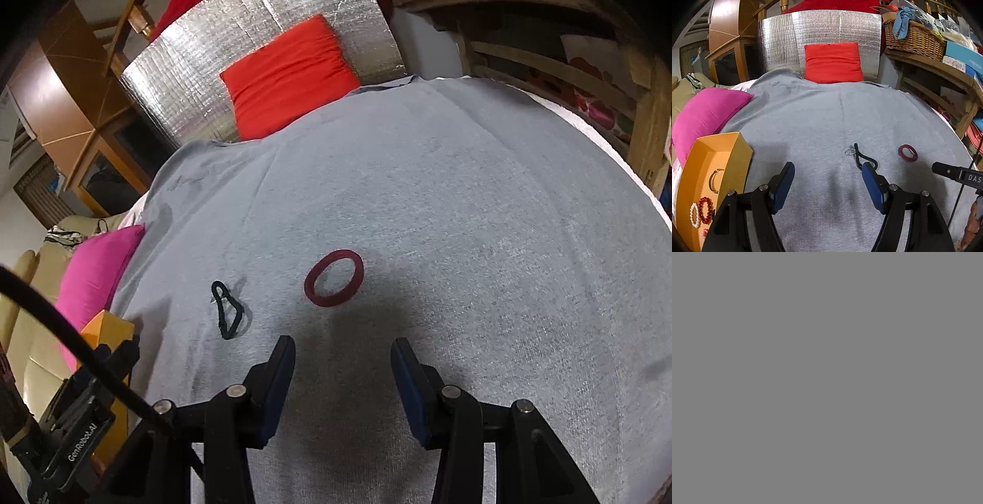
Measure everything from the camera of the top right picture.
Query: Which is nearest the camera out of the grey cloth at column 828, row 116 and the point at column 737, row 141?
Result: point at column 737, row 141
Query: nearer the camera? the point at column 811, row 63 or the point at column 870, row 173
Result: point at column 870, row 173
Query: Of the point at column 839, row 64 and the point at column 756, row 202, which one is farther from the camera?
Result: point at column 839, row 64
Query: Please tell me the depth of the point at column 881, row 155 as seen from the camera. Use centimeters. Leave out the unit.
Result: 22.6
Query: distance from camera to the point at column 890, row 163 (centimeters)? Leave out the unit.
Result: 21.0
